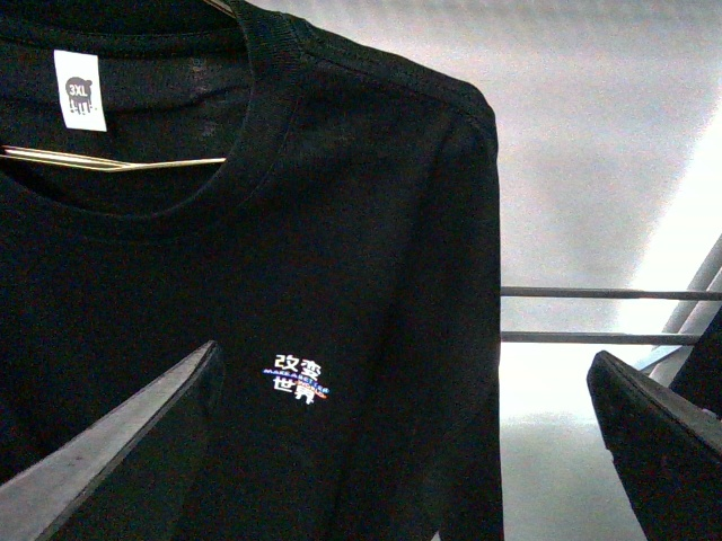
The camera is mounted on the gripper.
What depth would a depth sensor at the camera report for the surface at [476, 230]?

About 9.3 inches.

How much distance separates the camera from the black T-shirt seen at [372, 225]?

About 9.5 inches.

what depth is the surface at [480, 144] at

About 8.5 inches.

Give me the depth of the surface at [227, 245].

About 9.4 inches.

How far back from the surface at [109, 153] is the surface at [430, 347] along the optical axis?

About 2.1 inches.

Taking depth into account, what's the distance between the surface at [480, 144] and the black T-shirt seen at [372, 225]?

About 2.7 inches.

